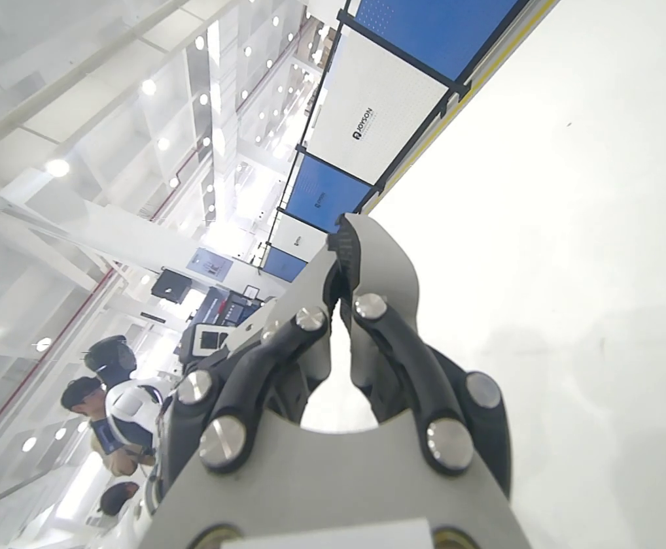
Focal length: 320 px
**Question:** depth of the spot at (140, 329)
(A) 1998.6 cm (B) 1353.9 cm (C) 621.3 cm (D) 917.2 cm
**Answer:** C

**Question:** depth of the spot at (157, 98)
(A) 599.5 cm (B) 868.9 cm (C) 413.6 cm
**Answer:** A

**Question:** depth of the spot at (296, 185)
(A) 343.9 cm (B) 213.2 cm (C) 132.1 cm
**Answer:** A

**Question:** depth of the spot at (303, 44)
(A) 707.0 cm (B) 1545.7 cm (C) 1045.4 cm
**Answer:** A

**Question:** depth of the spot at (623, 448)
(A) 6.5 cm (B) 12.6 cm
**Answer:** B

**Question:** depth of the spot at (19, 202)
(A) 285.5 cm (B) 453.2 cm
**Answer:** B

